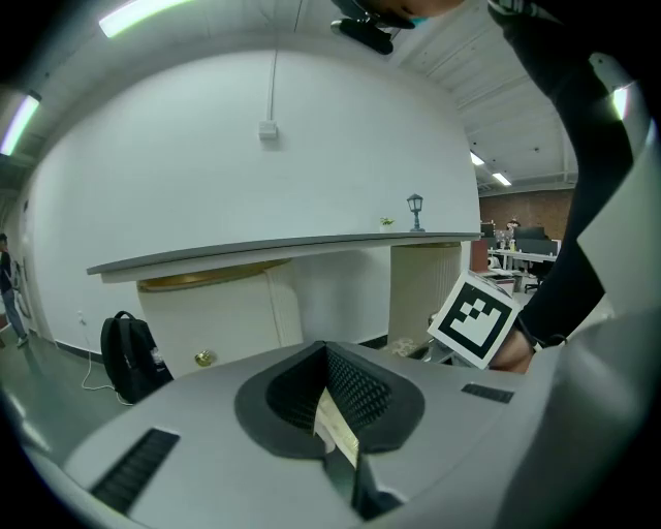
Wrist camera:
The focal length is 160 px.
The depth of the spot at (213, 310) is 7.8 inches.
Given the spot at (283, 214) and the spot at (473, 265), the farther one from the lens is the spot at (473, 265).
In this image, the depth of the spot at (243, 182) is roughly 24.0 inches.
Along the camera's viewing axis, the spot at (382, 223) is 26.5 inches out.
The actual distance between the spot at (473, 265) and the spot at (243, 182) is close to 72.3 inches.
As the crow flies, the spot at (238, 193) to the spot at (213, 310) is 24.2 inches.
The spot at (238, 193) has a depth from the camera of 24.1 inches.
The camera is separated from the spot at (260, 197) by 25.4 inches.
